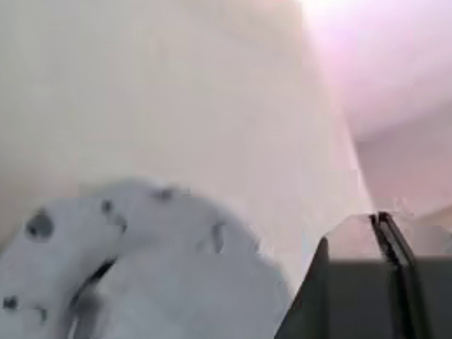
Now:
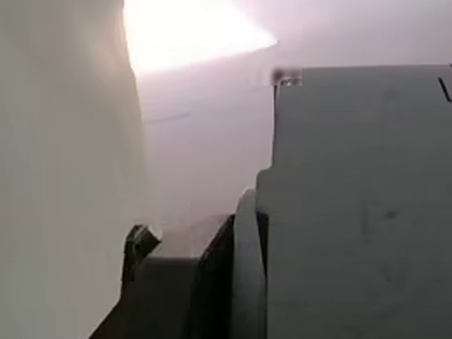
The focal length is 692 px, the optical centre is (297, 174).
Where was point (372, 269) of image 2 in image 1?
moved
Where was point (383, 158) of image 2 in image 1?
moved
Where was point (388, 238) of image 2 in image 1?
moved
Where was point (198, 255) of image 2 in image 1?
on the gripper
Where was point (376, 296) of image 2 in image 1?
moved
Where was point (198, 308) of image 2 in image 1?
on the gripper
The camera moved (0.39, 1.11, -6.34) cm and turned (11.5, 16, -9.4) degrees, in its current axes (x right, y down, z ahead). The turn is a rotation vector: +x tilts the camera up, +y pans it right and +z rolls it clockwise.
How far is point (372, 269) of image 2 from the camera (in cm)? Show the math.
Same point in image 1: it moved, so can't triangulate
Estimated depth ≈ 8.0 cm
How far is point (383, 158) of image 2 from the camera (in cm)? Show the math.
Same point in image 1: it moved, so can't triangulate
Estimated depth ≈ 9.2 cm
